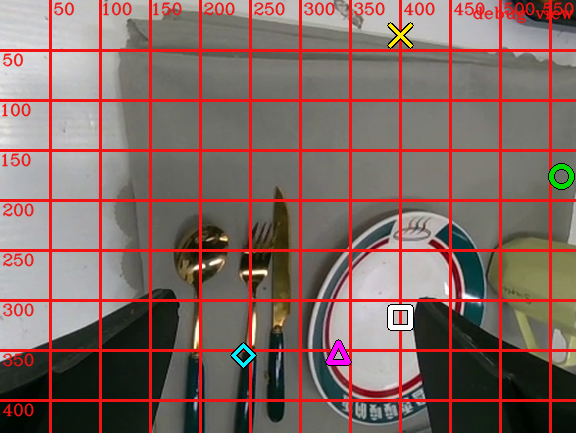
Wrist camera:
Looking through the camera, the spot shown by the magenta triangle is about 42.4 cm away.
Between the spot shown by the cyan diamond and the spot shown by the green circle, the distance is 37.7 cm.
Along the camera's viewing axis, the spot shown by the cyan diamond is 39.0 cm out.
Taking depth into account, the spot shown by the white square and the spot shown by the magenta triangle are 7.2 cm apart.
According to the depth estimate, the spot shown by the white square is 45.4 cm from the camera.
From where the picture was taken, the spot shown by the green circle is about 50.9 cm away.
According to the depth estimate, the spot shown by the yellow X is 41.7 cm from the camera.
